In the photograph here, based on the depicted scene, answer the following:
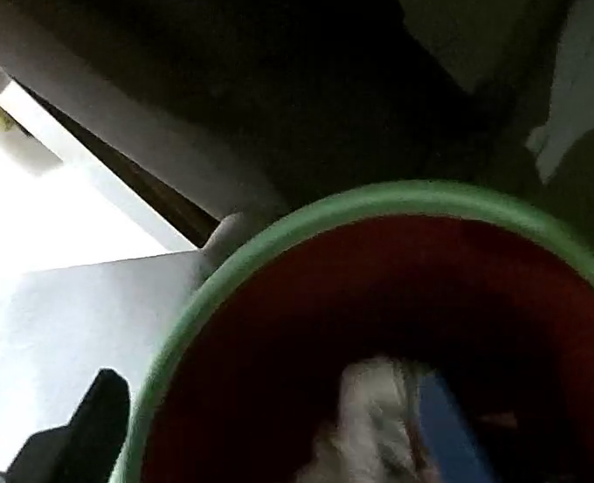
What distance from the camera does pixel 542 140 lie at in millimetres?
768

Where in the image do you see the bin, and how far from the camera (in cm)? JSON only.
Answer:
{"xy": [183, 337], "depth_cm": 25.3}

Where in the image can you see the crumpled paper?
[348,479]

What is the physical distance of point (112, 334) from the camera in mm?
309

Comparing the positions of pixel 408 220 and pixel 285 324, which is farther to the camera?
pixel 285 324

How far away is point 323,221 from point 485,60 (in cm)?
54.6

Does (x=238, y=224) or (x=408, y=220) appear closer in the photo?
(x=408, y=220)

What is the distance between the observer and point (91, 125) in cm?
26.2

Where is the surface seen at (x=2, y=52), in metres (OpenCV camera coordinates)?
(-0.136, -0.088, 0.211)

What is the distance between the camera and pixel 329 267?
25.9 cm

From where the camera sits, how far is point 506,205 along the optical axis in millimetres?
204

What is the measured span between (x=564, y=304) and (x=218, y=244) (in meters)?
0.200

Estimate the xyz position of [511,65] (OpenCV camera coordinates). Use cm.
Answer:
(33.2, -26.9, 75.1)

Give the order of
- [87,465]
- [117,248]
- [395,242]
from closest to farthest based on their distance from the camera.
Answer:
[87,465] < [395,242] < [117,248]

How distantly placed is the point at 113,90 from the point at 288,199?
149 mm

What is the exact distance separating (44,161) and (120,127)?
1.245m

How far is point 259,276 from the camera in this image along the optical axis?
25.6 cm

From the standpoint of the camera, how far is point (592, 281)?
7.10 inches

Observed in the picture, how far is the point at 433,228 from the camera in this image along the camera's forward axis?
22.9 centimetres
